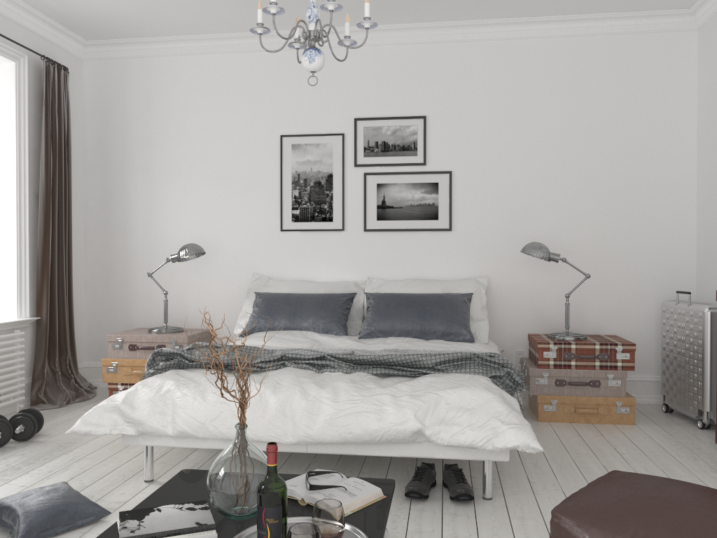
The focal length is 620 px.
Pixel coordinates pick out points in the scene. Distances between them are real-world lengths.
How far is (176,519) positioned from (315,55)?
197cm

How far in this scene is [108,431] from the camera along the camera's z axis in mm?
2933

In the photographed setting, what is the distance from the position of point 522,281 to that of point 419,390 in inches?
93.0

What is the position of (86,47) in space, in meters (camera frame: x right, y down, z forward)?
(-2.39, -1.94, 5.45)

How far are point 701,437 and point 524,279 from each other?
66.0 inches

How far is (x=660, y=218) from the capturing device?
15.9 feet

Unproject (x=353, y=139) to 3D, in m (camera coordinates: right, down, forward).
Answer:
(-0.04, -1.08, 5.17)

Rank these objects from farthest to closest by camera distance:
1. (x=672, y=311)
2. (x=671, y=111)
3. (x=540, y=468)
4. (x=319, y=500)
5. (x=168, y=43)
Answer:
(x=168, y=43)
(x=671, y=111)
(x=672, y=311)
(x=540, y=468)
(x=319, y=500)

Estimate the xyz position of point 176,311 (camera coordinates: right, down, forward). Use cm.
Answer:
(-159, 37, 540)

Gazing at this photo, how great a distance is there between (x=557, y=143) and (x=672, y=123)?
2.88 ft

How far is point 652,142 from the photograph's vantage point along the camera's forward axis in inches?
191

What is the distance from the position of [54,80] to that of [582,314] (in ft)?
15.0

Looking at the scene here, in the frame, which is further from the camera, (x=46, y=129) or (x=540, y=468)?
(x=46, y=129)

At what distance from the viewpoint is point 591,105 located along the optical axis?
4.90 m

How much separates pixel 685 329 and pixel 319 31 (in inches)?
126

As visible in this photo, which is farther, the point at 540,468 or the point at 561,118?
the point at 561,118

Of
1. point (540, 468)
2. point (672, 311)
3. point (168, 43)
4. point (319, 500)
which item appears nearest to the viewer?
point (319, 500)

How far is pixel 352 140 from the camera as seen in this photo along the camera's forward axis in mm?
5171

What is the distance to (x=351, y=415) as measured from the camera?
281cm

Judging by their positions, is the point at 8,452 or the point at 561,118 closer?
the point at 8,452

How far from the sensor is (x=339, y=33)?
5.13m

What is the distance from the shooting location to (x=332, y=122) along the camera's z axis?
5193mm

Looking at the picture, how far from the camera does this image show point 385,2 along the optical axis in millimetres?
4599
